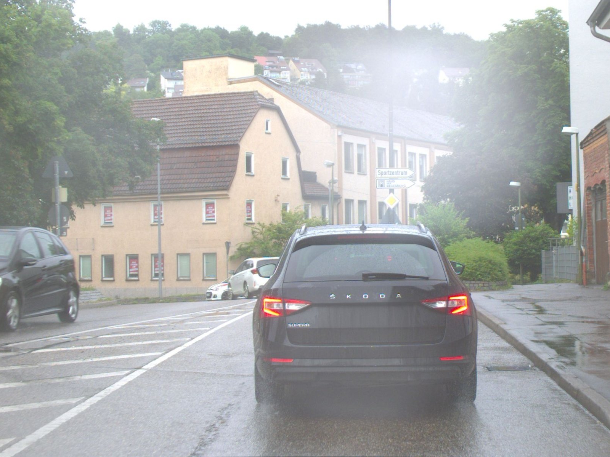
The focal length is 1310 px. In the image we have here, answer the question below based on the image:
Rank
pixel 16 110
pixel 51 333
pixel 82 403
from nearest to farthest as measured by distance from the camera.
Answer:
1. pixel 82 403
2. pixel 51 333
3. pixel 16 110

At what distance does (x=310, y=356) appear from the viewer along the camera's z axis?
9290mm

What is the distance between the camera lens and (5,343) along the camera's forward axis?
54.9 ft

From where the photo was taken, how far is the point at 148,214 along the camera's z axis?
76.3 meters

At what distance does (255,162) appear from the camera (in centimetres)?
7431

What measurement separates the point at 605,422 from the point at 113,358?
6.47 metres

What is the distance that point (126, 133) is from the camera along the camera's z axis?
160ft

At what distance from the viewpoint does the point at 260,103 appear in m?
76.1

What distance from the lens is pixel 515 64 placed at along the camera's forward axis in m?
76.6

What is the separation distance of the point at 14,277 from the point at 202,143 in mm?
56438

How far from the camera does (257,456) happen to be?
873cm

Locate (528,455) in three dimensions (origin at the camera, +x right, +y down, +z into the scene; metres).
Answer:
(1.46, 1.48, 8.54)

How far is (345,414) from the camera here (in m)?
9.35

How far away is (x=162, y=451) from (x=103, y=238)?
70292 millimetres

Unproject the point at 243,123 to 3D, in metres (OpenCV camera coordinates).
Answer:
(-3.55, -6.04, 75.31)

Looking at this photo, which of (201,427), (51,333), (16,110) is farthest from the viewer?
(16,110)

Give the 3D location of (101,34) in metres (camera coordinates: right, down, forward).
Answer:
(-7.91, -7.53, 50.88)

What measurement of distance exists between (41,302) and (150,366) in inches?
251

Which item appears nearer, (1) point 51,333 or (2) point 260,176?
(1) point 51,333

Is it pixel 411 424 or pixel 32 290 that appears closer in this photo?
pixel 411 424

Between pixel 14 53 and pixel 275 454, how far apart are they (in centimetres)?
2045

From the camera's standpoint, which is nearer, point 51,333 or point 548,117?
point 51,333

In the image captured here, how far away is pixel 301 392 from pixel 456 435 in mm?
1140
